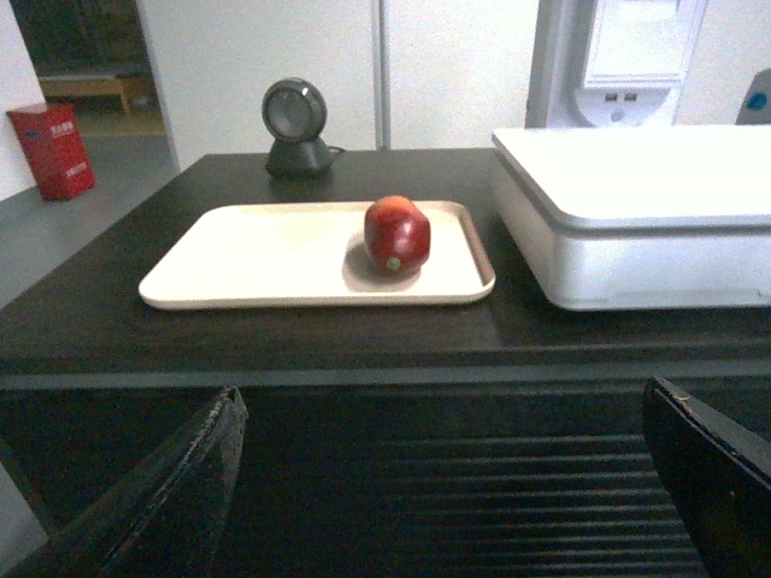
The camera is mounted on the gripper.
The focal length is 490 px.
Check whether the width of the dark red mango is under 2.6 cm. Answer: no
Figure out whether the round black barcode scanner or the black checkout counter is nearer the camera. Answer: The black checkout counter is closer to the camera.
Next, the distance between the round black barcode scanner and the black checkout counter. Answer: Close to 42.9 cm.
